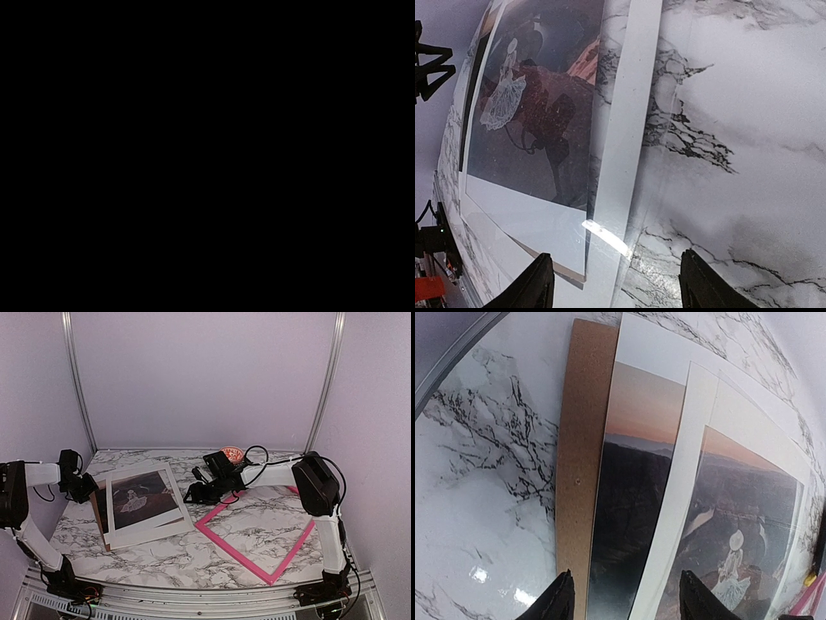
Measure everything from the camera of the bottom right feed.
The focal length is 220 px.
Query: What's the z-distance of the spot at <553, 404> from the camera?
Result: ~12.6 centimeters
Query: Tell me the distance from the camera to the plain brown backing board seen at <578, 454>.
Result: ~13.1 centimeters
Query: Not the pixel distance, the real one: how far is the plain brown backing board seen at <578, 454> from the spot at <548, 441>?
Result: ~2.1 centimeters
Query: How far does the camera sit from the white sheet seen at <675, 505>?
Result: ~16.0 centimeters
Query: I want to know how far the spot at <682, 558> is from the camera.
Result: ~16.6 centimeters
